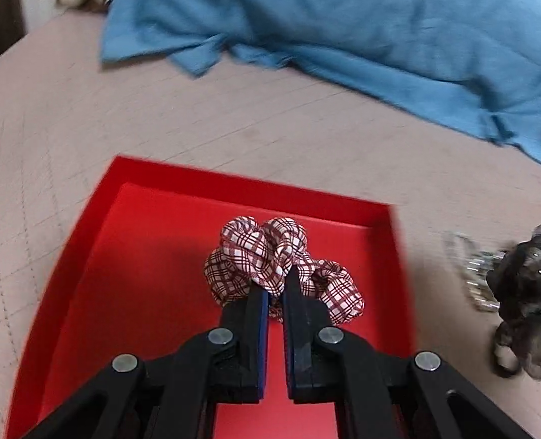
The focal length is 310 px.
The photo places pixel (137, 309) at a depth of 0.192 m.
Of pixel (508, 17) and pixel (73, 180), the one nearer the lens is pixel (73, 180).
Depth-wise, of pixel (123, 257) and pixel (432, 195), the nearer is pixel (123, 257).
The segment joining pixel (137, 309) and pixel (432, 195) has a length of 0.314 m.
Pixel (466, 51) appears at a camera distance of 0.373 m.
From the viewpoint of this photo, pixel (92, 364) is 0.161 m away.
